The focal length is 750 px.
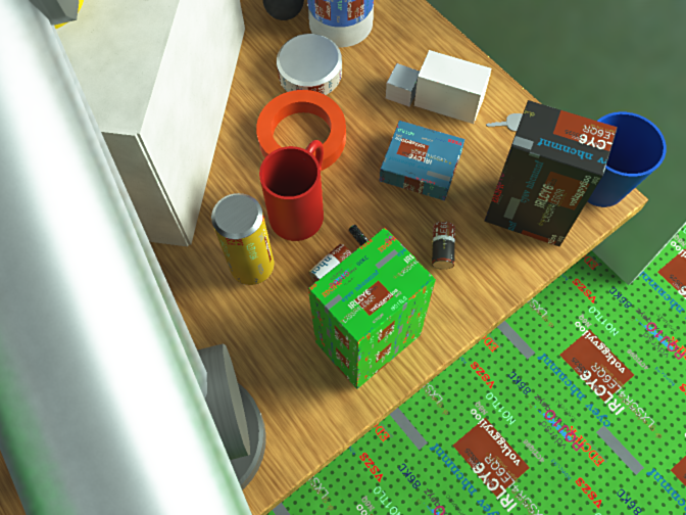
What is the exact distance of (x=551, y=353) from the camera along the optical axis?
1.661m

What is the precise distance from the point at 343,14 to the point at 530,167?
1.135ft

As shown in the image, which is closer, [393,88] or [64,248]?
[64,248]

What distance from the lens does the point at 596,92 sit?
1414mm

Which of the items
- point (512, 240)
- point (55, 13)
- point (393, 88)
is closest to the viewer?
point (55, 13)

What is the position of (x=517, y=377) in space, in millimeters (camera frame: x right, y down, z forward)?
(378, 261, 1639)

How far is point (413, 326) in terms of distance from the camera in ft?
2.592

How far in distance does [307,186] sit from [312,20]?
9.92 inches

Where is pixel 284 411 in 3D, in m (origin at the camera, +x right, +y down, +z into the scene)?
(-0.064, 0.168, 0.819)

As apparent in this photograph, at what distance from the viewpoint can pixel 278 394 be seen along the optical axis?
0.826m

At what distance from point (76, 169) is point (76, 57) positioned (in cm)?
48.3

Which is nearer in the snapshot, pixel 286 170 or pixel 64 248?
pixel 64 248

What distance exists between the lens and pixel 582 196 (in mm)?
787

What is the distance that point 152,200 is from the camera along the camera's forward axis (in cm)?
79.9

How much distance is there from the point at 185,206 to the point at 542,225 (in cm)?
41.1

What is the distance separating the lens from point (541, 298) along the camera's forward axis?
1.713m

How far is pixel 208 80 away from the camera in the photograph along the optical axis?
88.7 cm
